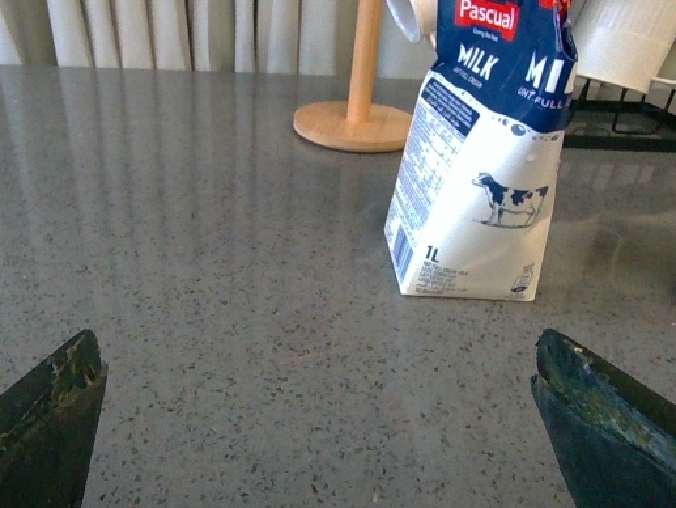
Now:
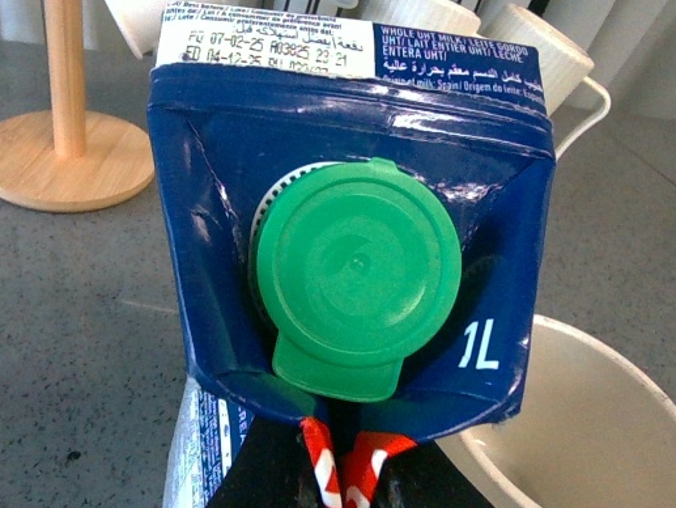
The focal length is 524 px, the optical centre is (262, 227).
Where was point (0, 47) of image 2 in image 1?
[267, 78]
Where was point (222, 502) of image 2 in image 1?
on the gripper
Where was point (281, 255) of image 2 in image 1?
moved
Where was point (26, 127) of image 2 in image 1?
[321, 108]
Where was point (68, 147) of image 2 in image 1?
[359, 114]
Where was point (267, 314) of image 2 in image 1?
moved
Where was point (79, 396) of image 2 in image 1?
hidden
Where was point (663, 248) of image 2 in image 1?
out of view
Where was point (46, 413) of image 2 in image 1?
hidden
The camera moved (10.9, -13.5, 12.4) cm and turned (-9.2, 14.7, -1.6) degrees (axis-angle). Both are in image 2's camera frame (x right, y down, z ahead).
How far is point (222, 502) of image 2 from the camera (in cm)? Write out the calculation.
In image 1: it moves with the camera, so can't triangulate
Estimated depth ≈ 6.0 cm
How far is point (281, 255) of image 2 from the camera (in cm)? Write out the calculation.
In image 1: it moved, so can't triangulate
Estimated depth ≈ 7.6 cm
